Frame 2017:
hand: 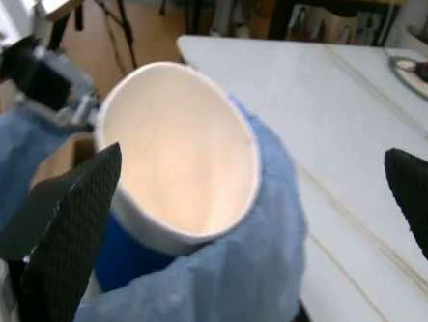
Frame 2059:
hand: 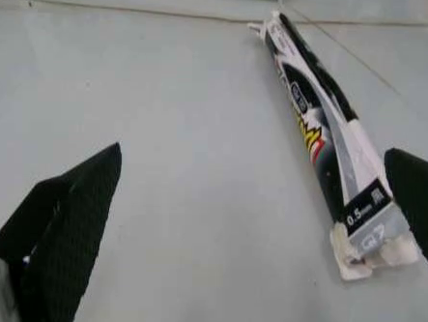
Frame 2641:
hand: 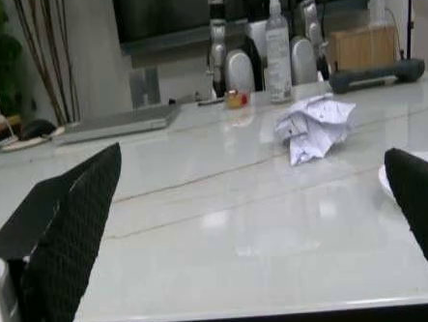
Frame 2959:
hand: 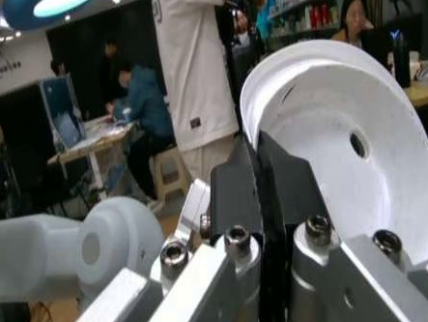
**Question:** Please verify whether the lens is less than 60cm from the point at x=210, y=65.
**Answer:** No.

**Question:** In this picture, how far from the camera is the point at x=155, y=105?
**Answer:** I'd say 316.4cm.

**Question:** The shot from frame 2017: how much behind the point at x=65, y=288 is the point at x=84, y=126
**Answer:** Looks like 23.6cm.

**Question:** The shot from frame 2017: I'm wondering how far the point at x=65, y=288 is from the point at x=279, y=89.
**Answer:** Close to 55.9cm.

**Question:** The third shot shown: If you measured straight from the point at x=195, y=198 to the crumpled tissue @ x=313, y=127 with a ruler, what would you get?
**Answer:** Close to 19.1cm.

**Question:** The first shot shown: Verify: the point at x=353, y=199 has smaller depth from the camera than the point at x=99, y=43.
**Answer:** Yes.

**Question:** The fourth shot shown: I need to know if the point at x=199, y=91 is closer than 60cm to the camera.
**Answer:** No.

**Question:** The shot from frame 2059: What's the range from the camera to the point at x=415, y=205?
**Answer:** It's 10.1cm away.

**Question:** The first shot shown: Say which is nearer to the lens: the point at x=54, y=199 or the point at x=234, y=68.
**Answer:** It looks like the point at x=54, y=199 is nearer.

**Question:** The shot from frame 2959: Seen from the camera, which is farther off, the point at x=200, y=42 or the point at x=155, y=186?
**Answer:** the point at x=155, y=186

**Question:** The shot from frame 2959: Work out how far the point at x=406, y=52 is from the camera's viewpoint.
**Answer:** About 152.6cm.

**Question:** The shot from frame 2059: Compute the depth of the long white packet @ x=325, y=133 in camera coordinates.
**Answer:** About 18.3cm.

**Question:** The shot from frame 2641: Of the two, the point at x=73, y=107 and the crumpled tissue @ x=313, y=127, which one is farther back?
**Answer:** The point at x=73, y=107.

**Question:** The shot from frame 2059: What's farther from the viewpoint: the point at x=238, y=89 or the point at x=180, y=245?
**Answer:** The point at x=238, y=89 sits farther back.

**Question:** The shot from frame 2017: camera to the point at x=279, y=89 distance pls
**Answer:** The depth is 59.8cm.

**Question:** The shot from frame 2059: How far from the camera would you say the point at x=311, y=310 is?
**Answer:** Its depth is about 14.3cm.

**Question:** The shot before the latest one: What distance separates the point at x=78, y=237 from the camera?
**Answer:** The point at x=78, y=237 sits about 9.0cm away.

